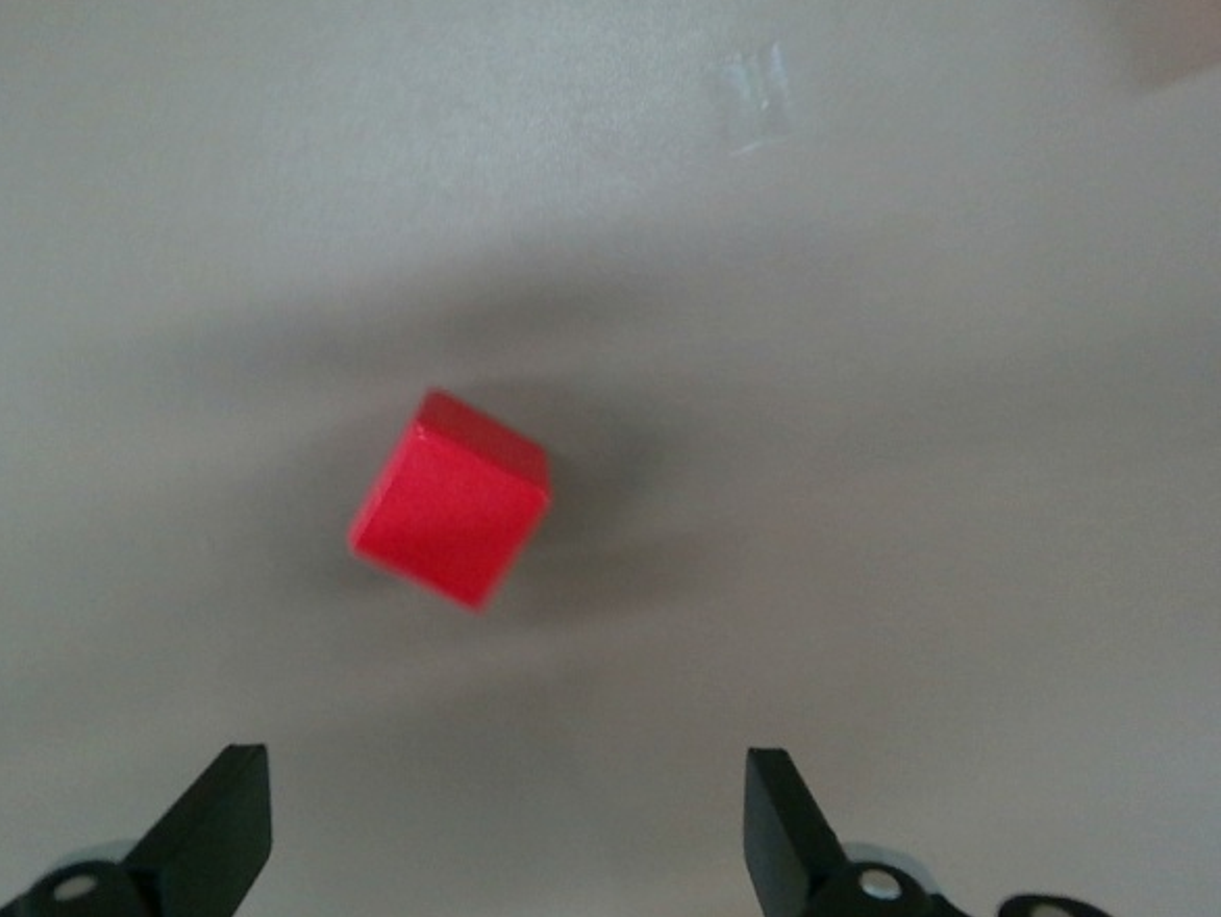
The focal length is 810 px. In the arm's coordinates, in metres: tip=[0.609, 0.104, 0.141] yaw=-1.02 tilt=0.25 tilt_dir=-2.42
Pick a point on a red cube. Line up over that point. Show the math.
Red cube: at (451, 513)
Where the gripper would land: (513, 555)
Gap right in the image ≈ -0.019 m
Gap up in the image ≈ 0.015 m
Image right, in the arm's axes = (cos(yaw), sin(yaw)) = (cos(-1.02), sin(-1.02)) = (0.523, -0.852)
Image up, in the arm's axes = (-sin(yaw), cos(yaw)) = (0.852, 0.523)
Move = gap right * image right + gap up * image up = -0.019 * (0.523, -0.852) + 0.015 * (0.852, 0.523) = (0.003, 0.024) m
Goal = tip + move = (0.609, 0.104) + (0.003, 0.024) = (0.612, 0.128) m
Distance to move = sqrt(0.003^2 + 0.024^2) = 0.024 m
Already lined up (within 0.02 m)? 0.024 >= 0.02, so no
